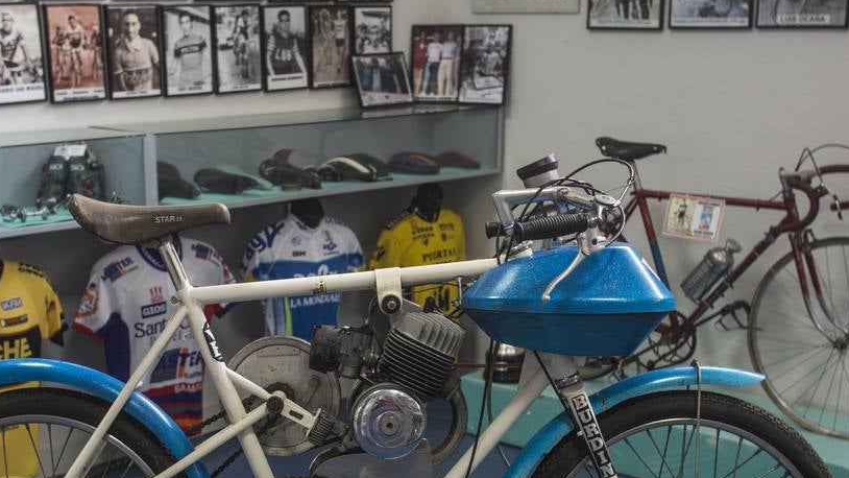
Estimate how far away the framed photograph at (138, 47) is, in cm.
448.4
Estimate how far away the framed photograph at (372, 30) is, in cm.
519.9
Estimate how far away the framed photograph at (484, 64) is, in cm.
516.8
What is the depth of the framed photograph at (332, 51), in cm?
507.0
